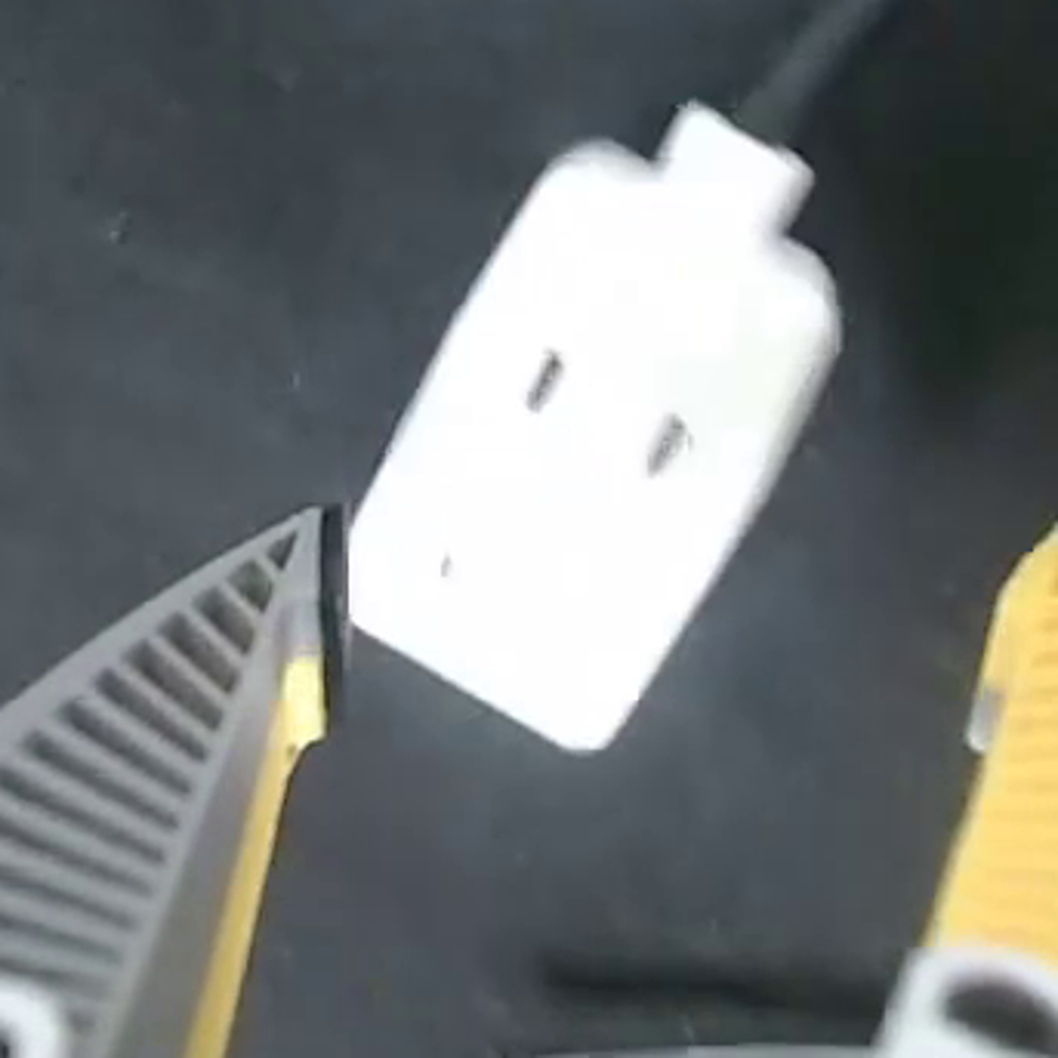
[request] Can you estimate how wide the white plug near (603, 424) actually is? A rough figure will do.
[reply] 3 centimetres.
[request] Length of the white plug near (603, 424) (longest side)? A rough figure will do.
[reply] 6 centimetres.
